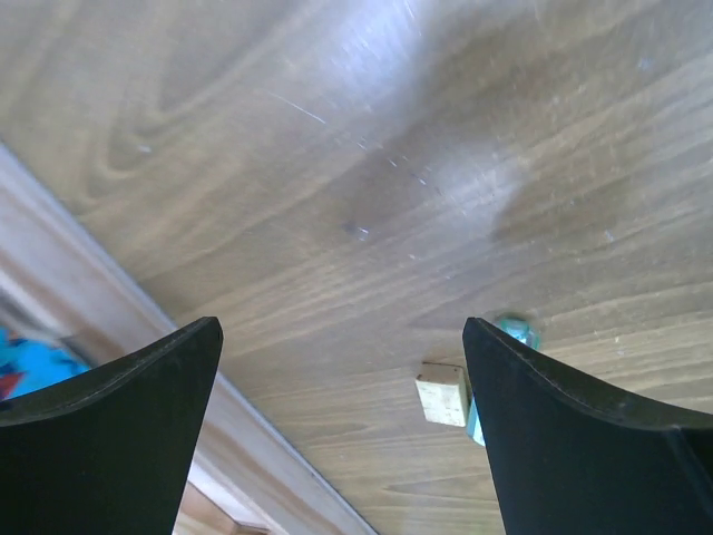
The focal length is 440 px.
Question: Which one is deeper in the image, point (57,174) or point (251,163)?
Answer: point (57,174)

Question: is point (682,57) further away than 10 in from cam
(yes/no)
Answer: No.

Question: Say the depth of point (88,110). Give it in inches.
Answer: 8.1

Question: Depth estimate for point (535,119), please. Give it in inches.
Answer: 5.4

